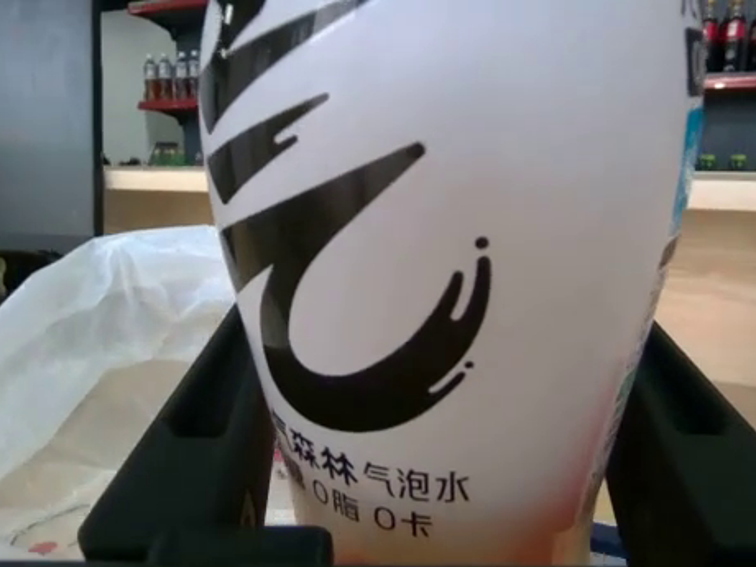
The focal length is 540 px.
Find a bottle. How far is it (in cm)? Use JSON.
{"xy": [442, 280], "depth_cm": 6.2}
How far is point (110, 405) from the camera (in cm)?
38.4
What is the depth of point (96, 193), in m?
0.529
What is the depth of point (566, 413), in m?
0.072
